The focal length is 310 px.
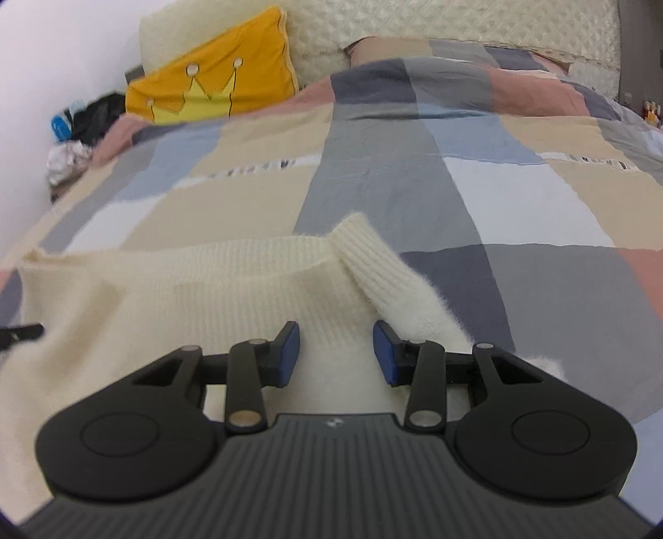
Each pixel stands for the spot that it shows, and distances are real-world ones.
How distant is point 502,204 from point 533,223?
0.132 ft

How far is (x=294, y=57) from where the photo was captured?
0.799 meters

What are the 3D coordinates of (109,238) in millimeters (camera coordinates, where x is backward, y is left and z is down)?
(-347, 323, -25)

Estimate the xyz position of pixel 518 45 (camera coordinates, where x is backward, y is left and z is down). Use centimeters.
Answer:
(-65.5, -55.7, -65.0)

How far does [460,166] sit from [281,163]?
0.795 feet

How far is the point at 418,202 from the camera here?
0.955 ft

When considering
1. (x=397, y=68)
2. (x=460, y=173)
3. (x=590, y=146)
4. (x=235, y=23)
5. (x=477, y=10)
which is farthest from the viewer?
(x=235, y=23)

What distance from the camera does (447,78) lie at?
20.33 inches

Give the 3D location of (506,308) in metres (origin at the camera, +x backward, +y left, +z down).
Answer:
(-0.179, -0.112, 0.034)

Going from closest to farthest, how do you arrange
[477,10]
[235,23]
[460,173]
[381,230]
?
[381,230], [460,173], [477,10], [235,23]

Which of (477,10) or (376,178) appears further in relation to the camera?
(477,10)

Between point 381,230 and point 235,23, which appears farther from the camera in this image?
point 235,23

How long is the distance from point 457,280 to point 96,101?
4.875ft

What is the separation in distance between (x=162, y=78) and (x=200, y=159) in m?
0.557

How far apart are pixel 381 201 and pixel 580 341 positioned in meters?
0.220

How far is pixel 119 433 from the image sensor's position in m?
0.043

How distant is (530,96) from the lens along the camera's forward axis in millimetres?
475

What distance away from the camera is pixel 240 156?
47.9 cm

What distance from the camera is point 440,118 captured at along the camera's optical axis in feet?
1.627

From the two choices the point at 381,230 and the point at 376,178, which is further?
the point at 376,178

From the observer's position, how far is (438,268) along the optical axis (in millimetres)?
218

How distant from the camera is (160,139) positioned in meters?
0.608

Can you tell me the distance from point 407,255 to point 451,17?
87.5cm
